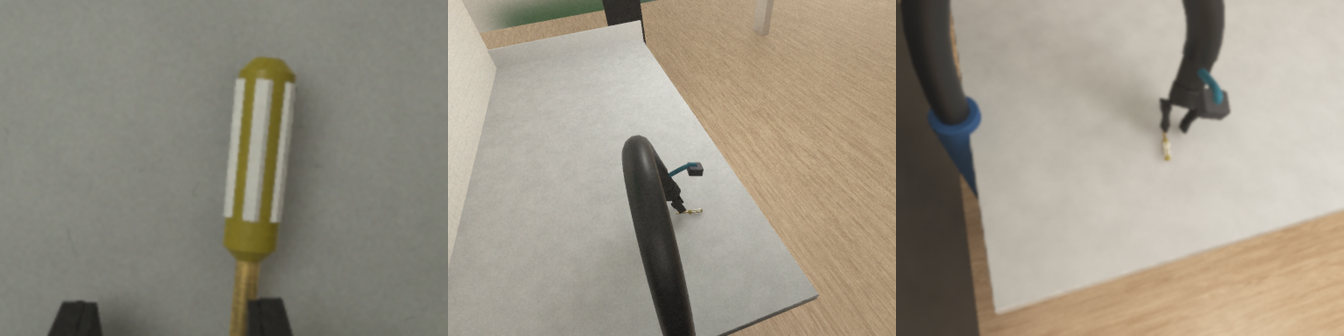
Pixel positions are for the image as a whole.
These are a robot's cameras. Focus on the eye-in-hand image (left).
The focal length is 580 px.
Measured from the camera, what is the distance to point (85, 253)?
13.2 centimetres

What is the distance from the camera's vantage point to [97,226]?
0.133 m

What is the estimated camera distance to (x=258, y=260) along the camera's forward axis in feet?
0.432

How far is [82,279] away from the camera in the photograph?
132 millimetres

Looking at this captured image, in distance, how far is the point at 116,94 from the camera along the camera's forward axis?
0.132 metres

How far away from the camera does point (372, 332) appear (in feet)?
0.500

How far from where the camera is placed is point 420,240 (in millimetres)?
154
